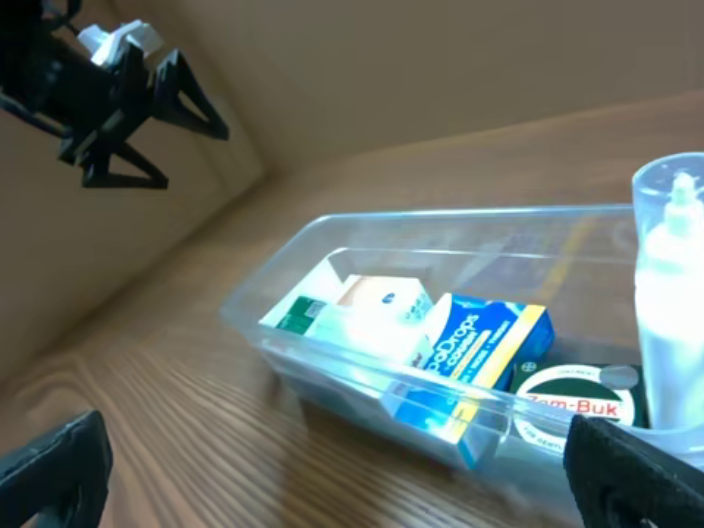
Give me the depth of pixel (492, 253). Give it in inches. It's roughly 12.3 inches from the lens.
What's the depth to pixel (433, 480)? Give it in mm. About 274 millimeters.
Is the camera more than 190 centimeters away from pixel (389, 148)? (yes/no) No
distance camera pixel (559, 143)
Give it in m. I'd say 0.544 meters.
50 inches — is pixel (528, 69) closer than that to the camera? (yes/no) Yes
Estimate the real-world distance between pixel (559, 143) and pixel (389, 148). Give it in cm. Around 32.7 centimeters.
